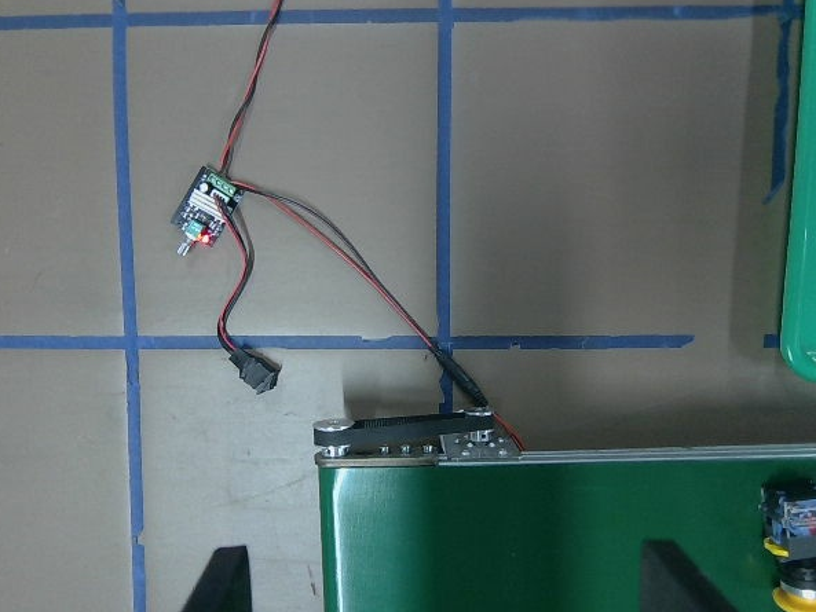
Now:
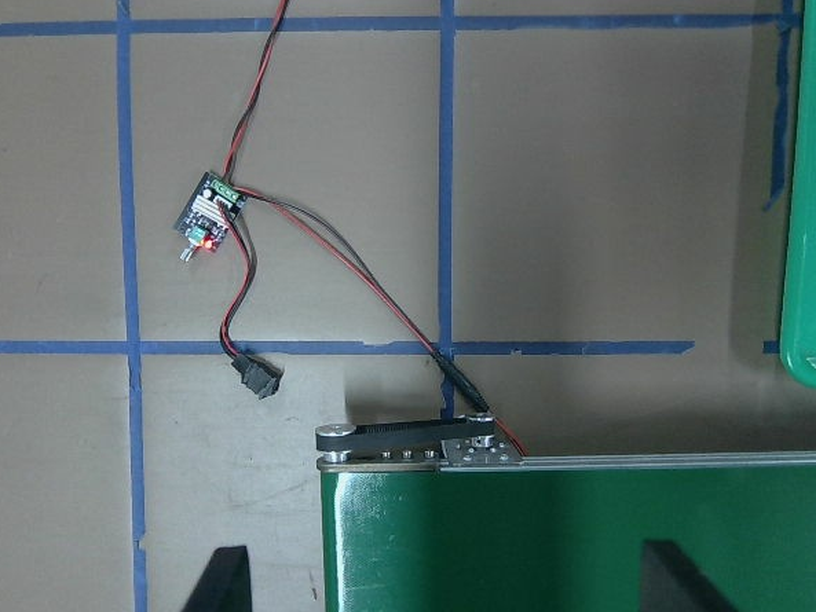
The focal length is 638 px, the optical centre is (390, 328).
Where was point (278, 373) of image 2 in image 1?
[276, 368]
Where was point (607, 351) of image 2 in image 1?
[607, 345]
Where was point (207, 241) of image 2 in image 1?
[204, 235]
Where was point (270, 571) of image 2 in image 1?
[269, 566]
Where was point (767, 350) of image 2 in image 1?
[767, 343]
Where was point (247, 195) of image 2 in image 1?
[244, 190]
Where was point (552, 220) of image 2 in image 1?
[551, 214]
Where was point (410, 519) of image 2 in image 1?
[409, 514]
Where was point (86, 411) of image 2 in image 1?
[83, 407]
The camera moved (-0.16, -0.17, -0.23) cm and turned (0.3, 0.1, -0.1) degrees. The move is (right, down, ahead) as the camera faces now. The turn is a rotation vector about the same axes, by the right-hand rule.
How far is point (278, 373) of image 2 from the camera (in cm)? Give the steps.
Same point in image 1: (276, 368)
Lens distortion: small
With the camera's turn undone = (276, 368) rotated by (-0.3, -0.1, 0.1) degrees = (275, 371)
Shift in x = 275 - 278 = -3 px, too small to triangulate
Estimated depth: about 48.9 cm
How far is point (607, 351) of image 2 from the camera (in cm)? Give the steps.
Same point in image 1: (607, 345)
Lens distortion: small
With the camera's turn undone = (607, 345) rotated by (-0.3, -0.1, 0.1) degrees = (606, 349)
Shift in y = 349 - 351 = -2 px, too small to triangulate
Estimated depth: about 48.2 cm
